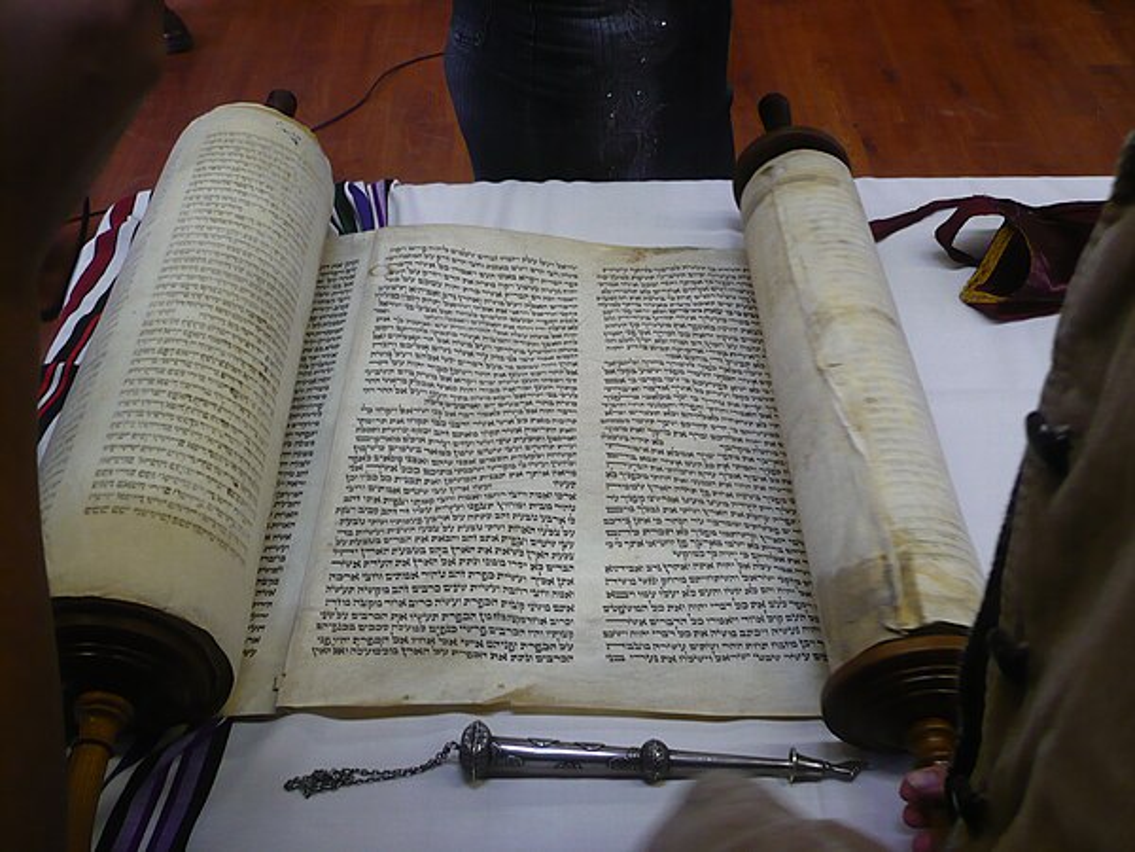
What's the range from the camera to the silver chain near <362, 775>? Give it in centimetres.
95.9 centimetres
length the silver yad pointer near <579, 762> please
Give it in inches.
11.7 inches
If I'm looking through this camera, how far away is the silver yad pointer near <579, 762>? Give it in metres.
0.955 metres
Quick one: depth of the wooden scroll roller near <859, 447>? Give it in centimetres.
103.4 centimetres
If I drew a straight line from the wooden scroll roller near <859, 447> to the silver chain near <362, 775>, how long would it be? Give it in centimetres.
32.7 centimetres
